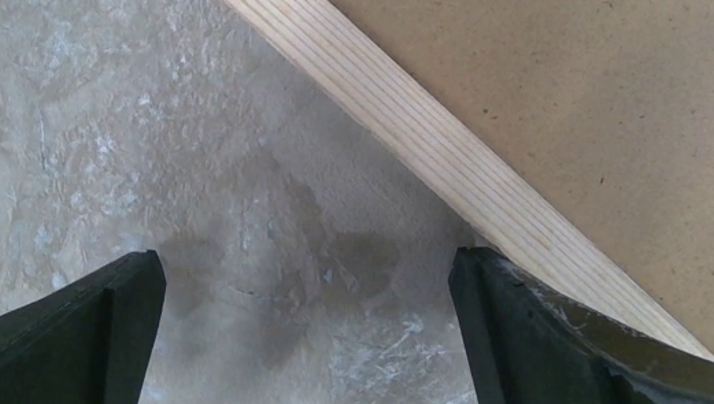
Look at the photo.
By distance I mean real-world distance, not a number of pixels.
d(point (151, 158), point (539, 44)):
100 millimetres.
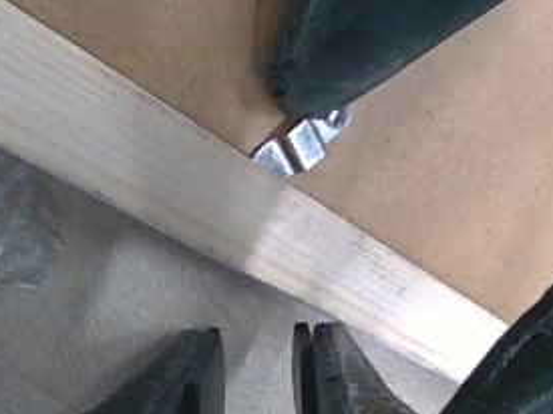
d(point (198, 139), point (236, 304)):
44 millimetres.
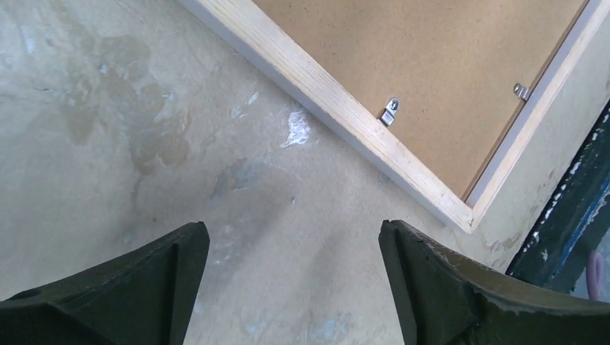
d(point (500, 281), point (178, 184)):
133 millimetres.
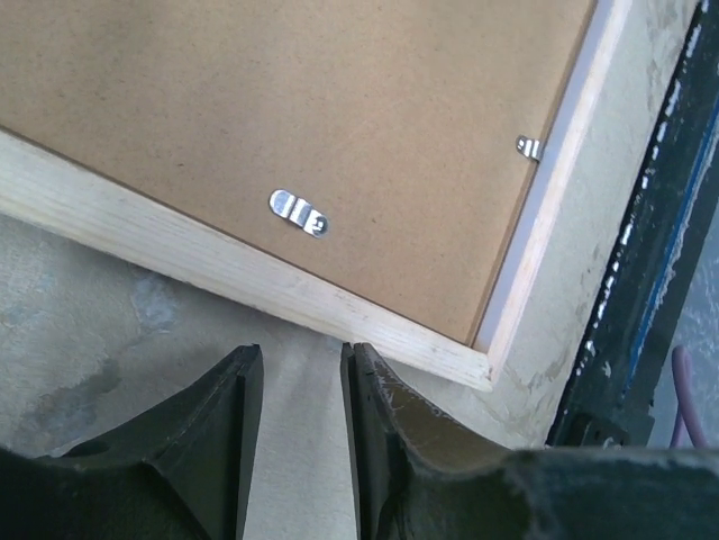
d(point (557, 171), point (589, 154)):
67 millimetres.
